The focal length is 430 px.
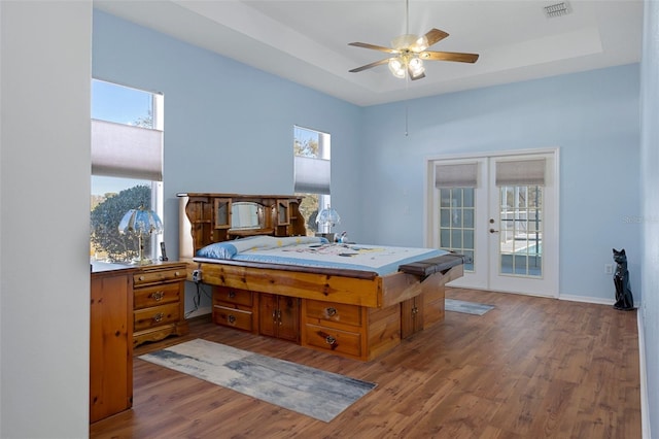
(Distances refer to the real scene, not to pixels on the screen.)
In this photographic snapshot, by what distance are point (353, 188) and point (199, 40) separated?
3510mm

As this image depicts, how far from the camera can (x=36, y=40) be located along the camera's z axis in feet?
2.86

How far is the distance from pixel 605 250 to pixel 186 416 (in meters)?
5.13

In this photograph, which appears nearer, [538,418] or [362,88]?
[538,418]

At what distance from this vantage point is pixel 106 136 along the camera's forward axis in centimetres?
387

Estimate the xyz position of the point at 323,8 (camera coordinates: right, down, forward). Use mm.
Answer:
(-58, -2157, 4430)

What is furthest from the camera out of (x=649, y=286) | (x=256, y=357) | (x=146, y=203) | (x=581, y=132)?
(x=581, y=132)

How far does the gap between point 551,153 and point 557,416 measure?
4122 mm

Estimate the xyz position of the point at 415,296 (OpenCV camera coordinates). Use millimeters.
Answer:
(753, 671, 3785)

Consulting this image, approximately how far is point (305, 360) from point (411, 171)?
4233 millimetres

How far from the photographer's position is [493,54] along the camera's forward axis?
5.52 meters

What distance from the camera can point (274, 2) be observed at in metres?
4.27

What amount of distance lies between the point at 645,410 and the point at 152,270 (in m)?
3.53

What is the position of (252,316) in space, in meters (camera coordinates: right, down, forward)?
(-0.72, 0.91, 4.06)

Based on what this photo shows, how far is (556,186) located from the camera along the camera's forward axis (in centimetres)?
561

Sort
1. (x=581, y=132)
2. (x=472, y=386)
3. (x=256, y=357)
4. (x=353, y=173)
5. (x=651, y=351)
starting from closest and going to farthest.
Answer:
(x=651, y=351) < (x=472, y=386) < (x=256, y=357) < (x=581, y=132) < (x=353, y=173)

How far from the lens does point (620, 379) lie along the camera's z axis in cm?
295

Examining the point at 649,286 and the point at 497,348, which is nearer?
the point at 649,286

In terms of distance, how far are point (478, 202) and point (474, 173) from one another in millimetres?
423

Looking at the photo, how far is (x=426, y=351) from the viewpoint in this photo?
354cm

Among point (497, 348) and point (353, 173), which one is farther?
point (353, 173)

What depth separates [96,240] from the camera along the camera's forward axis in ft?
12.9

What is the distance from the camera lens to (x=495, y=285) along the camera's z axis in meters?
6.13
